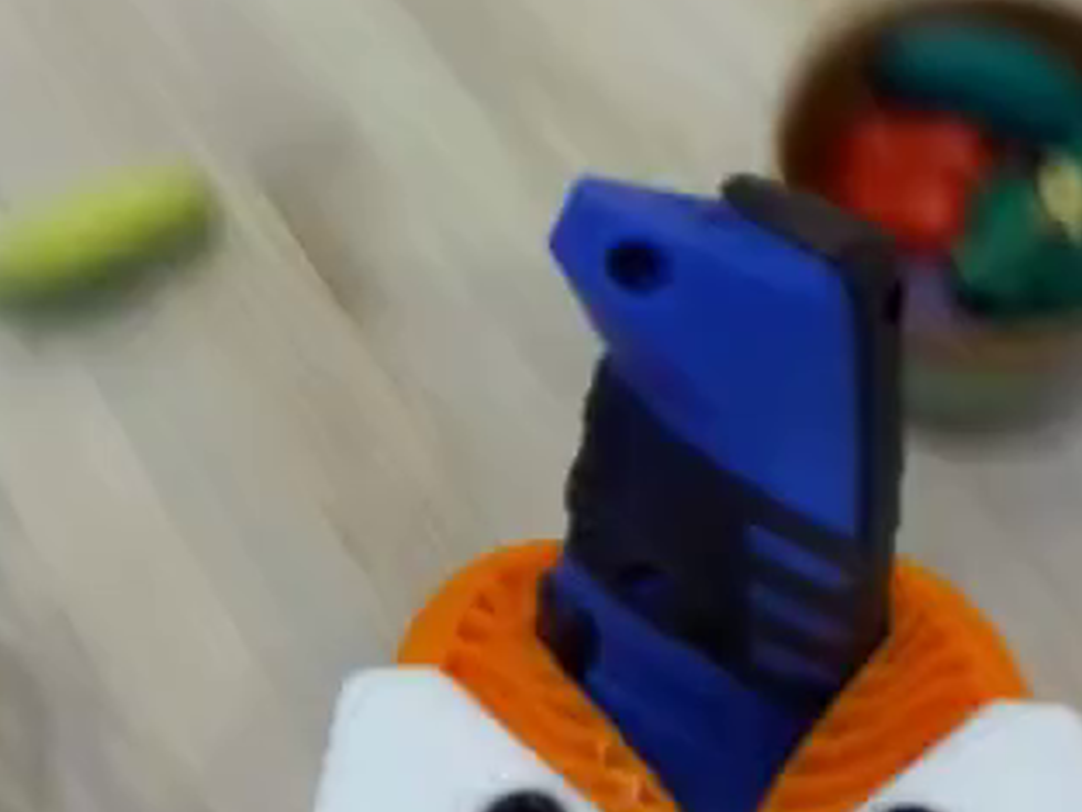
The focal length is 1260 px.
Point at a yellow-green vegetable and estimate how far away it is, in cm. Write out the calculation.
Location: (126, 222)
Opposite edges: (73, 194), (109, 284)
Size in pixels = sqrt((109 - 73)**2 + (284 - 194)**2) = 97 px
Actual size ~ 3.6 cm
Depth = focal length * actual size / size in pixels = 1260 * 3.6 / 97 = 46.8 cm
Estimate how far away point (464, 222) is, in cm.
50.2
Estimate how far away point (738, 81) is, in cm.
52.9
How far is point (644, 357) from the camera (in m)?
0.168
